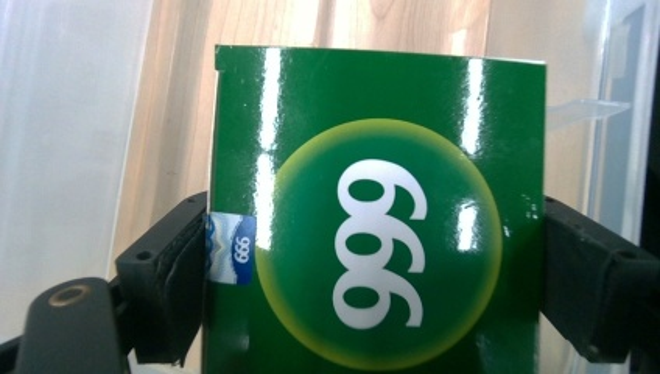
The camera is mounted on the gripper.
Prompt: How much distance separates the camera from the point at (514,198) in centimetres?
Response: Approx. 7.5 cm.

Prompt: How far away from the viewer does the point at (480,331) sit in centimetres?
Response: Approx. 7.4 cm.

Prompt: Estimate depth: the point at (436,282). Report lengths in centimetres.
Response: Approx. 7.4 cm.

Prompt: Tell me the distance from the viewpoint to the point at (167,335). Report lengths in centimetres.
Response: Approx. 6.7 cm.

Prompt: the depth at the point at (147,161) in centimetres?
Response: Approx. 20.7 cm.

